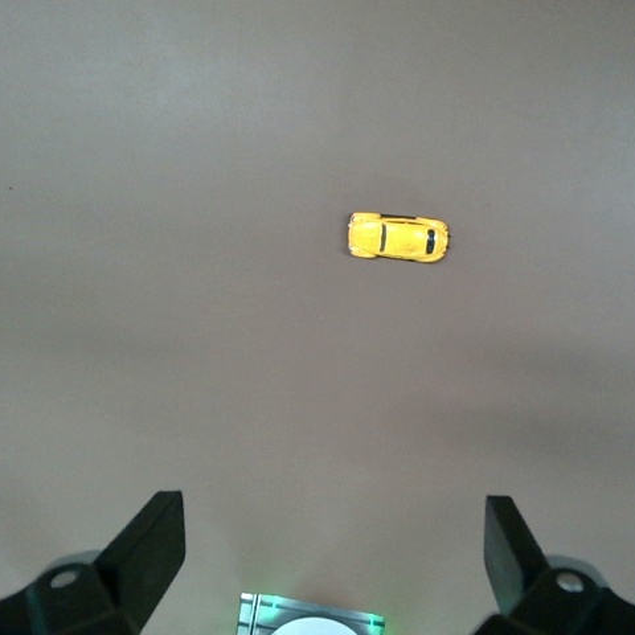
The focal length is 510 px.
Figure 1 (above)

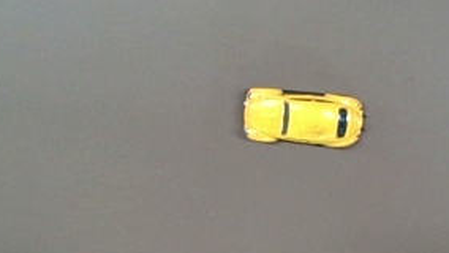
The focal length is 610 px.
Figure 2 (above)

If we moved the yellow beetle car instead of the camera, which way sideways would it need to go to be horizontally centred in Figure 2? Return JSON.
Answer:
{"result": "left"}
